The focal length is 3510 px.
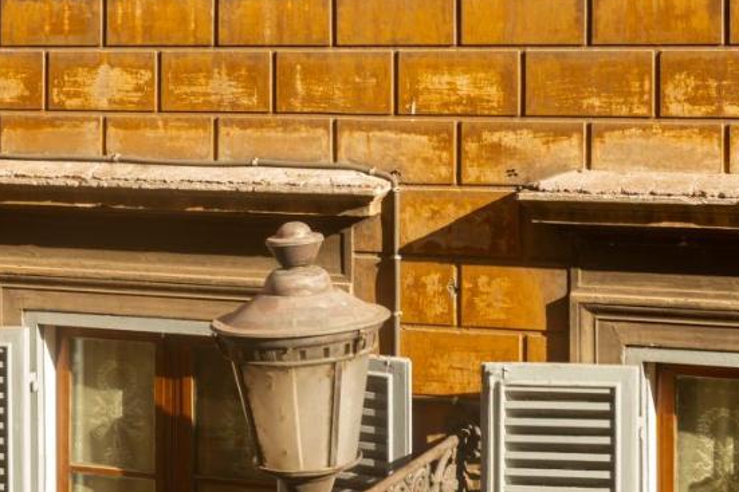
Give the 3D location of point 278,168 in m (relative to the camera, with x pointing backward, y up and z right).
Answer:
(-12.68, 0.28, -0.33)

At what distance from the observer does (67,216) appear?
43.1 ft

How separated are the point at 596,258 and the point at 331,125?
4.17ft

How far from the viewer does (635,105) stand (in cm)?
1189

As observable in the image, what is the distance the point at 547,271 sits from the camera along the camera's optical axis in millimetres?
12063

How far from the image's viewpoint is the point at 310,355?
32.5 feet

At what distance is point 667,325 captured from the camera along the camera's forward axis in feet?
38.4

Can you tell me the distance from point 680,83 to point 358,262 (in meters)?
1.45

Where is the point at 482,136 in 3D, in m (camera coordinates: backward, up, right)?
(-12.25, 0.38, 0.39)

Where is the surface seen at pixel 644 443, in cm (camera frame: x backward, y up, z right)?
(-1179, -66, 92)

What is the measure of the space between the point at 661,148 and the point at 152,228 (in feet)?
6.97

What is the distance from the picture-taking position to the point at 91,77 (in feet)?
43.6

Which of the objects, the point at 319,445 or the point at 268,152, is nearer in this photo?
the point at 319,445

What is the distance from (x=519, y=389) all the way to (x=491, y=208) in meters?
0.95

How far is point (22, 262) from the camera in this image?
13289 mm

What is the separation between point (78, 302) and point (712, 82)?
2792 mm

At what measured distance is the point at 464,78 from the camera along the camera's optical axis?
12.3 m

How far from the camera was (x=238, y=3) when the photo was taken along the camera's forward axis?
1288 centimetres

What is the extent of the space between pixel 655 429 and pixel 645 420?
0.15 meters

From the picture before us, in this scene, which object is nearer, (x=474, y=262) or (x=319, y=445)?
(x=319, y=445)

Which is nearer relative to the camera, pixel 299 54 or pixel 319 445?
pixel 319 445
